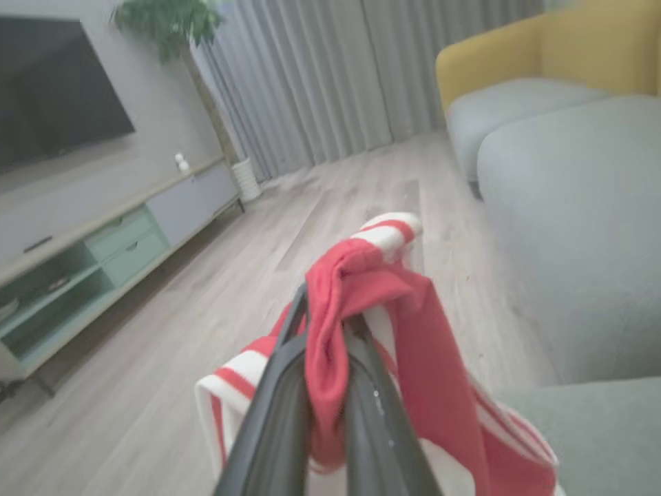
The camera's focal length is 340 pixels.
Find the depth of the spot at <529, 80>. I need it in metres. ~1.953 metres
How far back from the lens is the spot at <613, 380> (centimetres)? ~47.6 centimetres
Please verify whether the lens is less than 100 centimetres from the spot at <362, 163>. no
